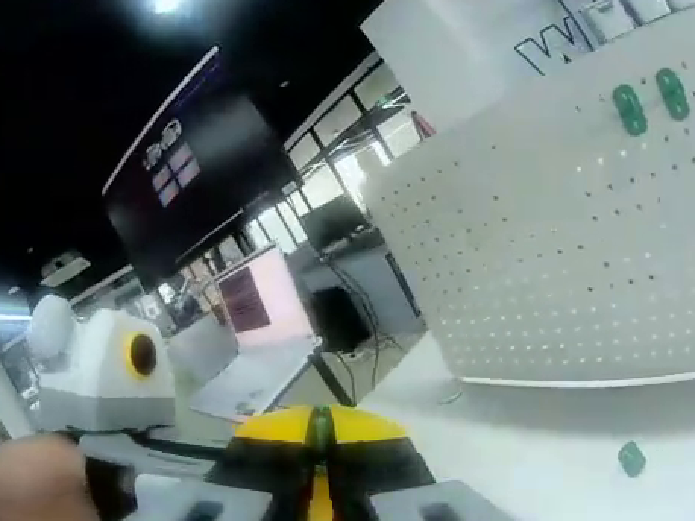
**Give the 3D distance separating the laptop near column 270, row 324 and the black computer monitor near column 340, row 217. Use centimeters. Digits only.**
230.5

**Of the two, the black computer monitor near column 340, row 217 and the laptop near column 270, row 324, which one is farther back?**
black computer monitor

